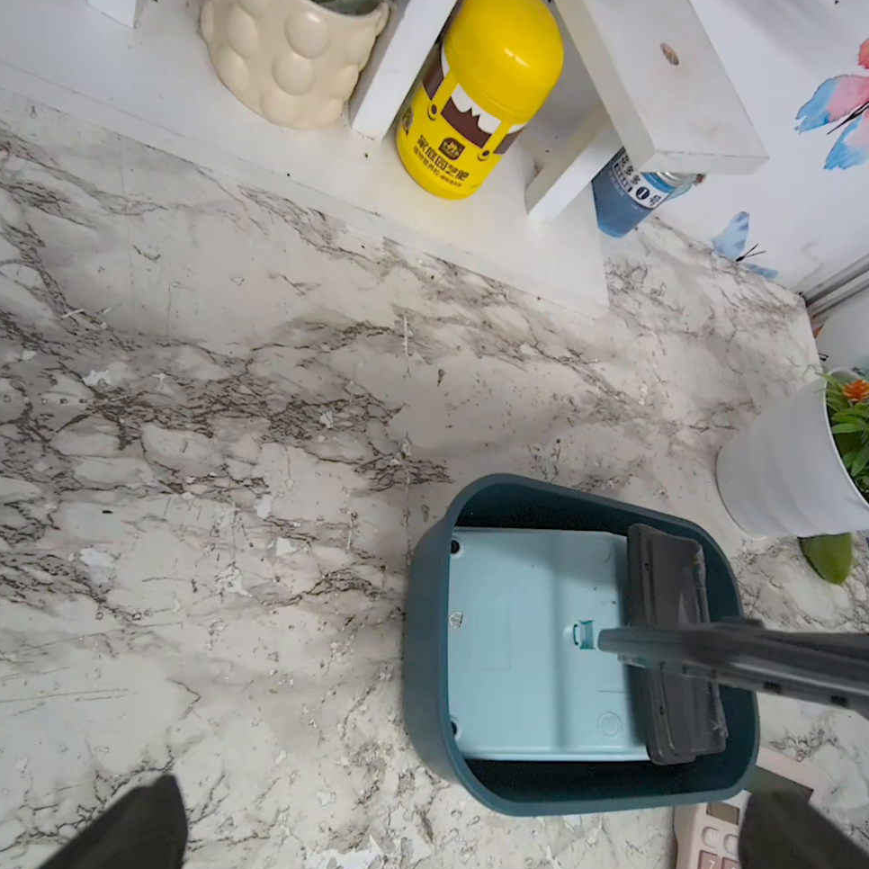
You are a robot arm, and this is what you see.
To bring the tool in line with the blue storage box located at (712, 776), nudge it right.
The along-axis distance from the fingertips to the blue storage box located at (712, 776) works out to 7.5in.
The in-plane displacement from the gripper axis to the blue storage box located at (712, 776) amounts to 6.1in right and 9.2in down.
